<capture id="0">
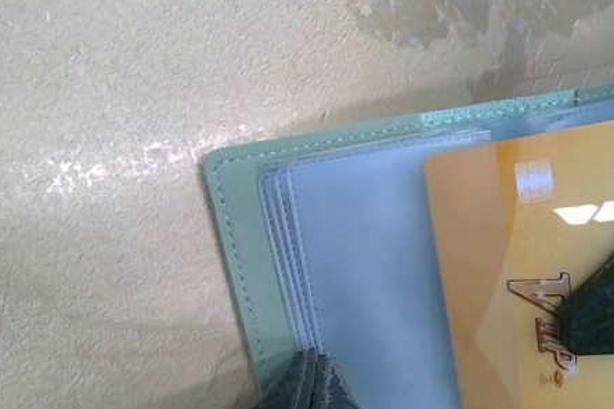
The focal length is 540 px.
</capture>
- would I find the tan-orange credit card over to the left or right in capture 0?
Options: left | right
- right
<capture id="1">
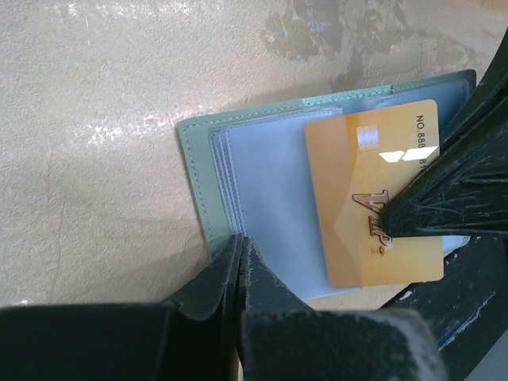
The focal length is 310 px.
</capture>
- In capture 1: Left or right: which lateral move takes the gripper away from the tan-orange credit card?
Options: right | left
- left
